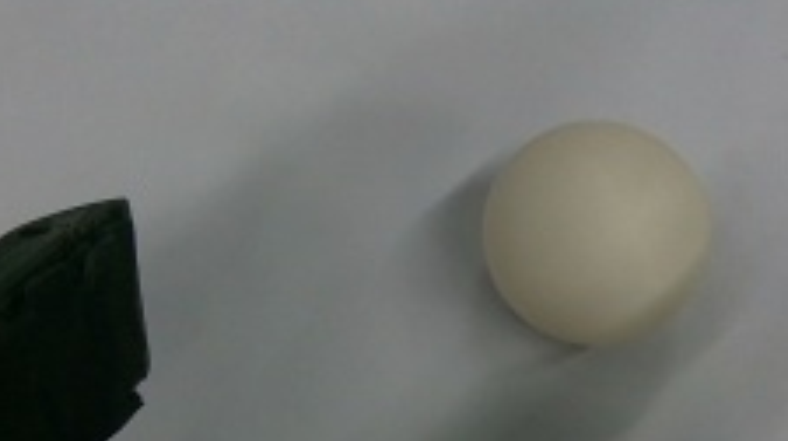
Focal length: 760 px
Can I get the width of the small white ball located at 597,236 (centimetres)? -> About 3.9 centimetres
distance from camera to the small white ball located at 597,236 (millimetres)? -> About 122 millimetres
